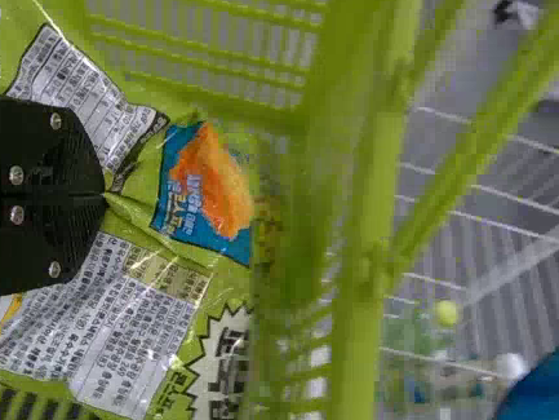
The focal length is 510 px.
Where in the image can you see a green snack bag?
(134,312)

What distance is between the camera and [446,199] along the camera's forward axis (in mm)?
130

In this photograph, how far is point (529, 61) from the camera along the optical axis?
3.89 inches

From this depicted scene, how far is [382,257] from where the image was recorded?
0.16 m

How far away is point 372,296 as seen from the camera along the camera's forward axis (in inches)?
6.42

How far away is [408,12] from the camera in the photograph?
20.4cm

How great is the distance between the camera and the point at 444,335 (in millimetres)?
594

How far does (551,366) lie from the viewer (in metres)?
0.31
